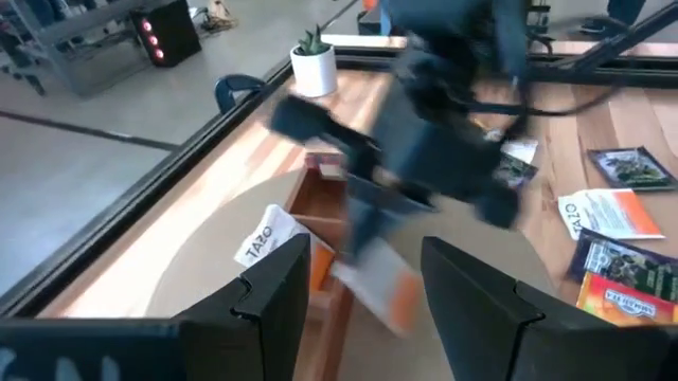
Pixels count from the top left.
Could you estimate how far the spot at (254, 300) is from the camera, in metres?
about 0.064 metres

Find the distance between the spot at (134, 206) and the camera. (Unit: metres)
about 0.438 metres

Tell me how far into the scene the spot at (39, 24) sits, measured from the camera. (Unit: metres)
about 2.742 metres

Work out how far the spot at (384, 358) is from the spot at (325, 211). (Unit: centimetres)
about 17.4 centimetres

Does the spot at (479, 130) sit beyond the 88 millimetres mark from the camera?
yes

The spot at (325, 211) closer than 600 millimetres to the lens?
yes

